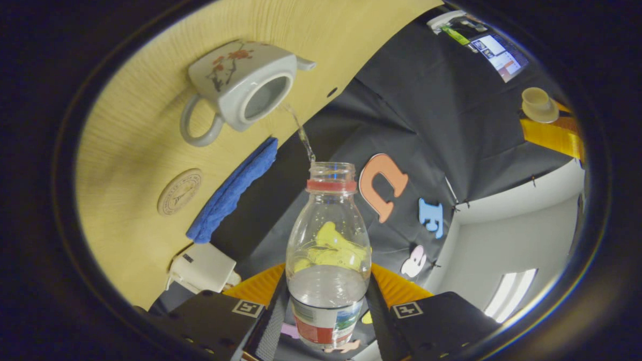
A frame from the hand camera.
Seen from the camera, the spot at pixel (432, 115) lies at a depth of 83.0 cm.
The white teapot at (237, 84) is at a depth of 6.5 cm.
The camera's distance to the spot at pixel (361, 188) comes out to 81.5 cm.
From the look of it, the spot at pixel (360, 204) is 79.4 cm from the camera.
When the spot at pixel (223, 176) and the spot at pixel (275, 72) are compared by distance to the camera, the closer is the spot at pixel (275, 72).
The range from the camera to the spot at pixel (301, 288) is 9.0 cm.
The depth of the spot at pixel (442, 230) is 108.7 cm.
